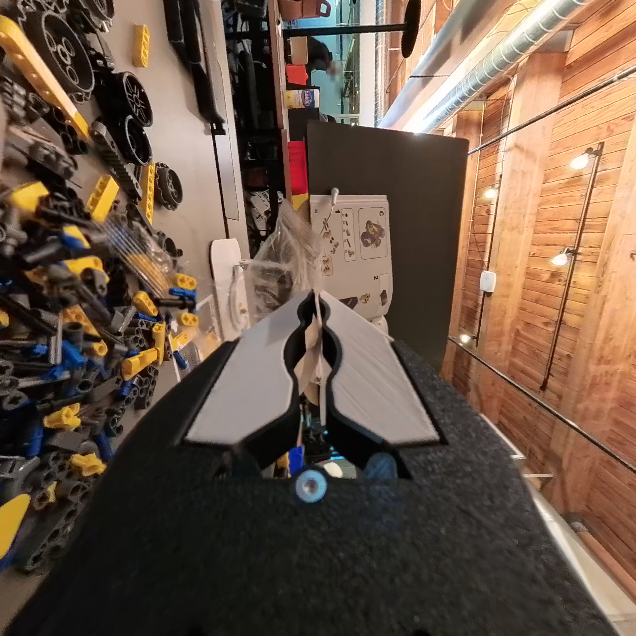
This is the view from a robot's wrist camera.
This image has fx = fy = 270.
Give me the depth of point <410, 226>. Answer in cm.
Depth: 41.8 centimeters.
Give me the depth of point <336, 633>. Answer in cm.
Depth: 3.6 centimeters.
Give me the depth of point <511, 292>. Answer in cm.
Depth: 328.3 centimeters.
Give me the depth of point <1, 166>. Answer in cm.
Depth: 11.8 centimeters.
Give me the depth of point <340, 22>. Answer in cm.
Depth: 485.0 centimeters.
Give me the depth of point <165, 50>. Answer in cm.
Depth: 27.4 centimeters.
